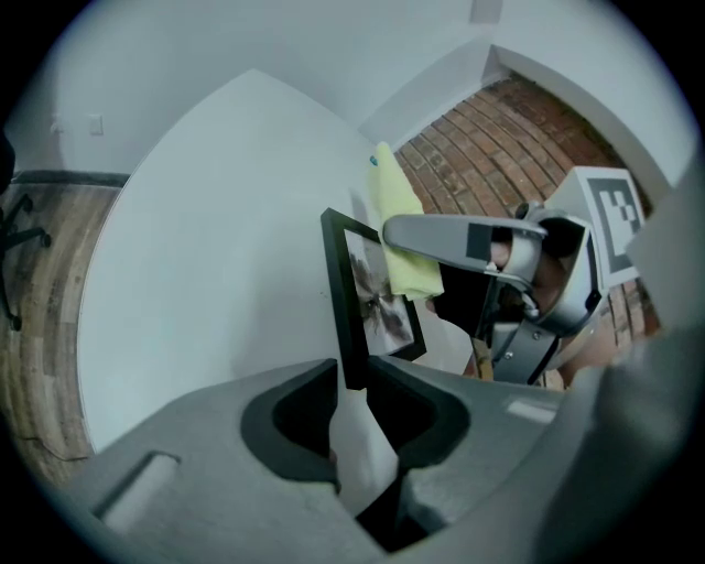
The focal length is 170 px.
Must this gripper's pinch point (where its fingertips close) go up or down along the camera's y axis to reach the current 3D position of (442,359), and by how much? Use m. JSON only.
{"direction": "down", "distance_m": 0.071}

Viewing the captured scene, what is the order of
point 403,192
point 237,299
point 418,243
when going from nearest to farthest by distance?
point 237,299
point 418,243
point 403,192

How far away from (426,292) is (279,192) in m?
0.146

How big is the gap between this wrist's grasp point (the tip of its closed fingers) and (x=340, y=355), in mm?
15

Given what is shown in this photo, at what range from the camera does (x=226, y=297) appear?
76 millimetres

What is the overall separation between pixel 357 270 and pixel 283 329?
7.8 cm

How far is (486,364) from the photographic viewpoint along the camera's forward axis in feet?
1.181

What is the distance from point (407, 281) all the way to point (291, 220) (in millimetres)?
102

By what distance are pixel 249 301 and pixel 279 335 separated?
0.026m

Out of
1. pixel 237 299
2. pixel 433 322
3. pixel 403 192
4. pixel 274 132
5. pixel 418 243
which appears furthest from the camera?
pixel 433 322

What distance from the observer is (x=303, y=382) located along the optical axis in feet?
0.240

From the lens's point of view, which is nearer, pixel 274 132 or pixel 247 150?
pixel 247 150

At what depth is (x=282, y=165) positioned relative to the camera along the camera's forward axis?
143mm

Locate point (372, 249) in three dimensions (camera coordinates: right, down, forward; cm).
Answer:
(2.3, -3.2, 17.3)

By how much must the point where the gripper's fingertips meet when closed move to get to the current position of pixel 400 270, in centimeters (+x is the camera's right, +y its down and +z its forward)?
(2.9, -6.1, 1.1)

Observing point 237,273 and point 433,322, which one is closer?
point 237,273

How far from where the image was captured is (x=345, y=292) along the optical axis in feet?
0.406

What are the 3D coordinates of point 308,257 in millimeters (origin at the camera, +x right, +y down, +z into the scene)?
(-33, -18, 125)

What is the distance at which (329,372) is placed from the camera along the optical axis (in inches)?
3.76

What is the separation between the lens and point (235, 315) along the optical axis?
0.076 metres

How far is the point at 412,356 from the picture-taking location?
0.155m

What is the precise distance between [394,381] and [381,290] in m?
0.093

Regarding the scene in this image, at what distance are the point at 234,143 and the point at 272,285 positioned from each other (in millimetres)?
144

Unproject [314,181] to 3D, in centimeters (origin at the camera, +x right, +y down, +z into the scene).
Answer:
(-4.1, -11.1, 16.9)

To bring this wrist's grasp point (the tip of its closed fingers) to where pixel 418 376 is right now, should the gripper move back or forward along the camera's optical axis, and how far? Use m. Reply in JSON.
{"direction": "back", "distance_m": 0.041}

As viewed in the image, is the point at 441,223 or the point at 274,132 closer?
the point at 441,223

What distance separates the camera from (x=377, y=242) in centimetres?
18.3
